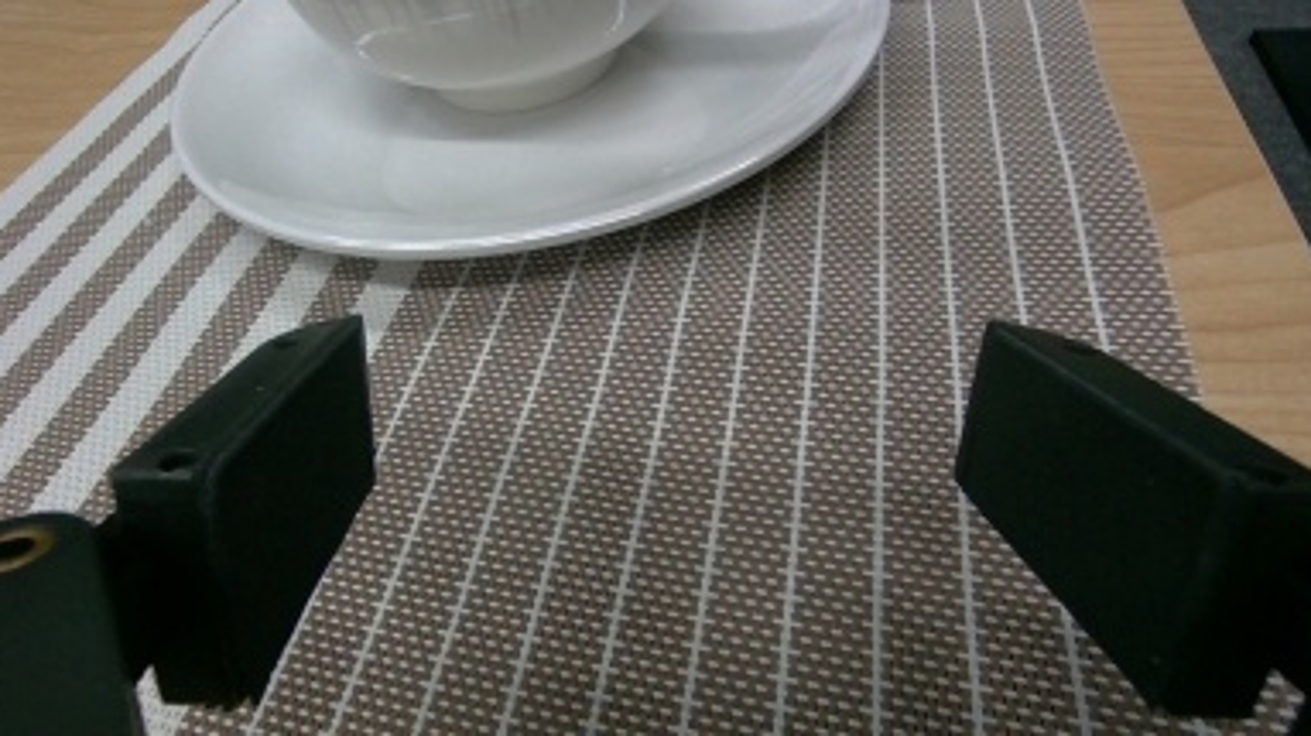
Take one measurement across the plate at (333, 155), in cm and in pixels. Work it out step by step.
True size ≈ 17.3 cm
Edges: (172, 141), (864, 73)
Size in the image = √((864 − 172)² + (141 − 73)²) = 695 px
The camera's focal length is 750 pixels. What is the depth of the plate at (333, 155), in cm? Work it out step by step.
Distance from the camera = focal length × true size ÷ size in the image = 750 × 17.3 ÷ 695 = 18.7 cm
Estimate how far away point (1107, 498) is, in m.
0.072
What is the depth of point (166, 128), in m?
0.236
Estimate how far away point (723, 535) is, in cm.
12.1
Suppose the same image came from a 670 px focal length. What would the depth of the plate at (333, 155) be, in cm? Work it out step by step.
Distance from the camera = focal length × true size ÷ size in the image = 670 × 17.3 ÷ 695 = 16.7 cm
